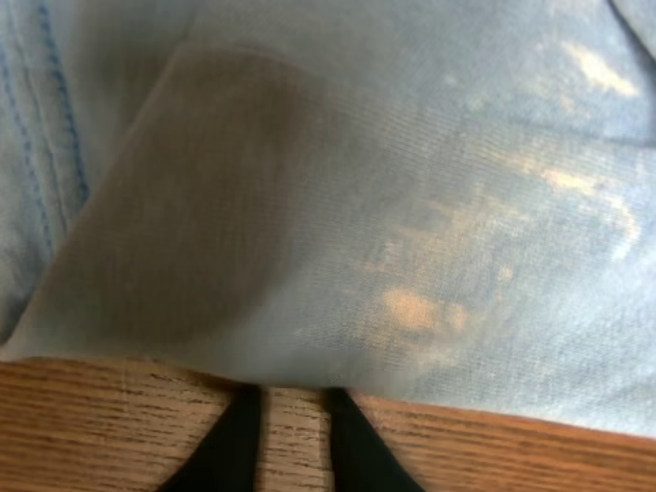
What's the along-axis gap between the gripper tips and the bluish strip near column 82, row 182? 0.011 m
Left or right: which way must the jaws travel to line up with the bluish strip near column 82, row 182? left
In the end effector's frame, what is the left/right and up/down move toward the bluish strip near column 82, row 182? 0.040 m to the left / 0.046 m up
